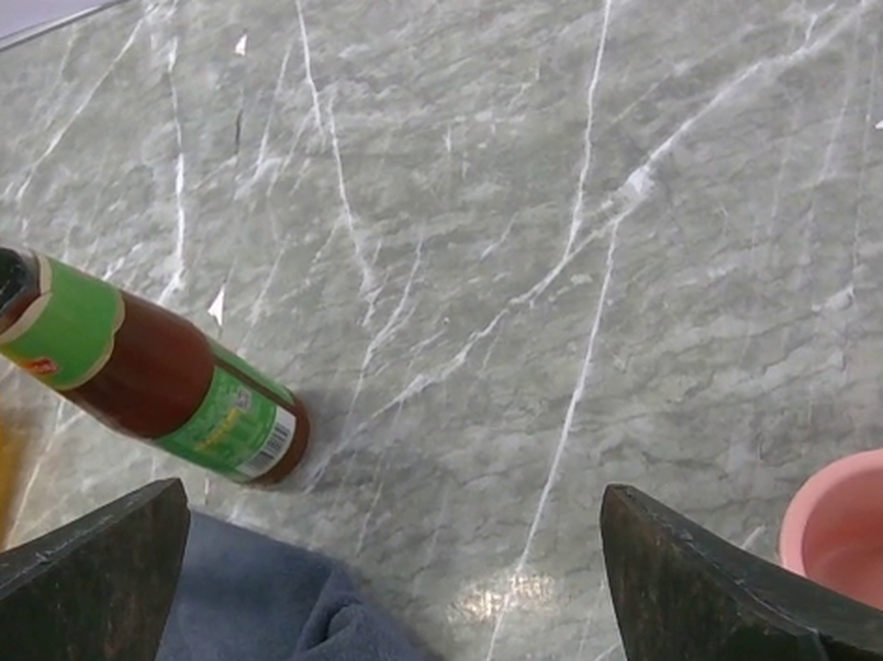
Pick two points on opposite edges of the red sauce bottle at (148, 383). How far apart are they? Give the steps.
Real size ≈ 4.8 cm
Edges: (124, 432), (181, 318)
Size in the image = √((181 − 124)² + (432 − 318)²) = 127 px
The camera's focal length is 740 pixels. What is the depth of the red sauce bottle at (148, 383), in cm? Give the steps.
Distance from the camera = focal length × real size / size in the image = 740 × 4.8 / 127 = 28.0 cm
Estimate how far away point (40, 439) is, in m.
0.432
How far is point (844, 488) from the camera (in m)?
0.200
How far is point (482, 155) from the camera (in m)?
0.383
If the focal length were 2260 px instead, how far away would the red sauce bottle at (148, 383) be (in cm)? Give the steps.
Distance from the camera = focal length × real size / size in the image = 2260 × 4.8 / 127 = 85.4 cm
